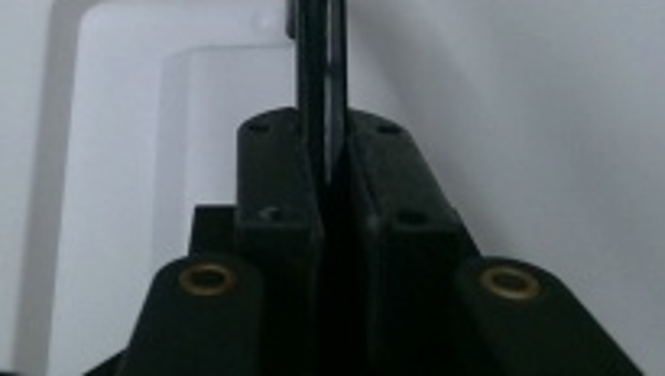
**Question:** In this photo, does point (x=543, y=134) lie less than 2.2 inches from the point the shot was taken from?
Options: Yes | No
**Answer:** No

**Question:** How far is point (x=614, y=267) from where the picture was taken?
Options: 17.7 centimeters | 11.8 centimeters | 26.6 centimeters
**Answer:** 11.8 centimeters

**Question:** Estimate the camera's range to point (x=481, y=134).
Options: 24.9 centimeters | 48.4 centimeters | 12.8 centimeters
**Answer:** 12.8 centimeters

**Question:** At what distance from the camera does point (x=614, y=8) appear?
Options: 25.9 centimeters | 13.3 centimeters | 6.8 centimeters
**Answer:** 13.3 centimeters

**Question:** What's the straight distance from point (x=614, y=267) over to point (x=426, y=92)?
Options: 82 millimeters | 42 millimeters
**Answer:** 42 millimeters

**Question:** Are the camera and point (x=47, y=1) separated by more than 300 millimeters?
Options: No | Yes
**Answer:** No

